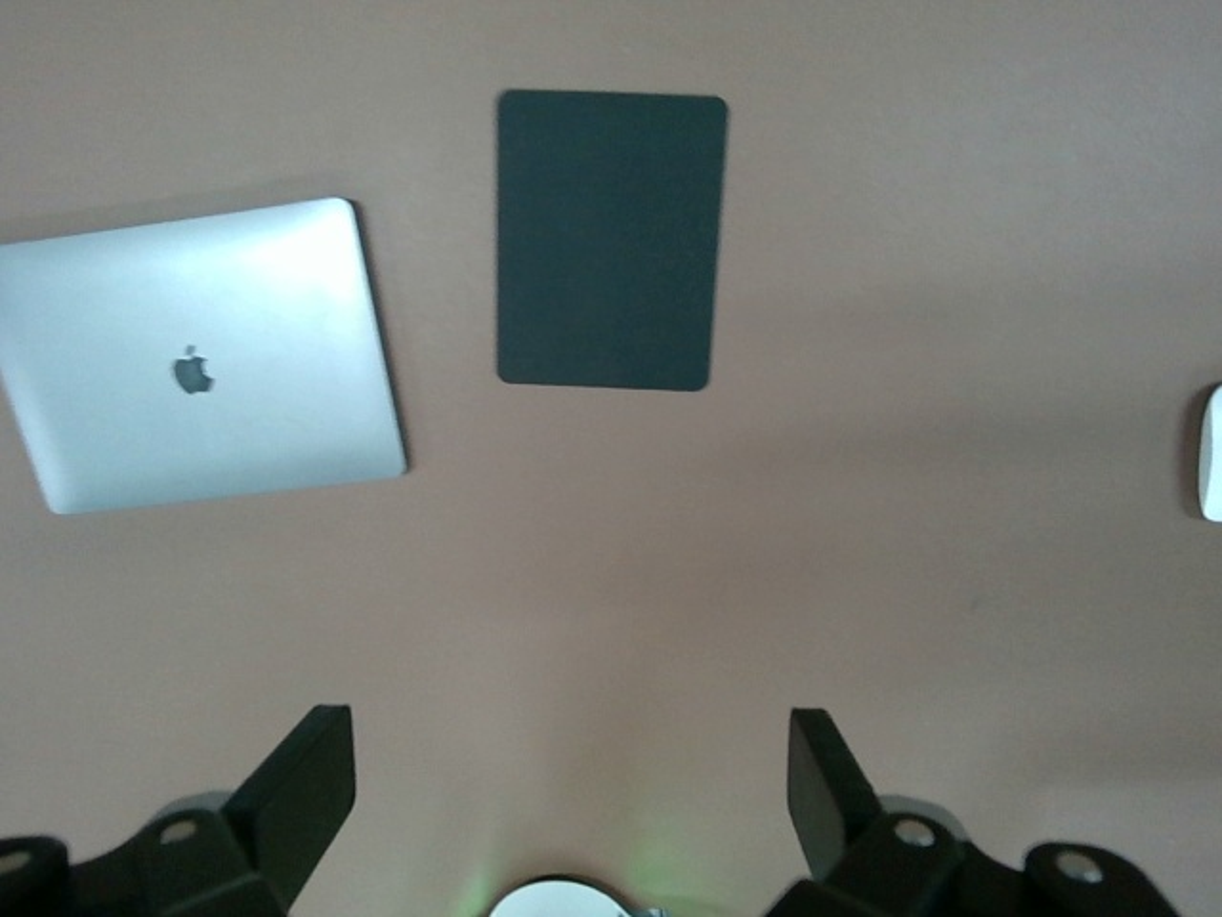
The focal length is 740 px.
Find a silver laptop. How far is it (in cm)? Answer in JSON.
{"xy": [188, 358], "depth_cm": 56.7}
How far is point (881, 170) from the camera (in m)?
0.524
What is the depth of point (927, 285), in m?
0.545
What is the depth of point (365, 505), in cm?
60.4
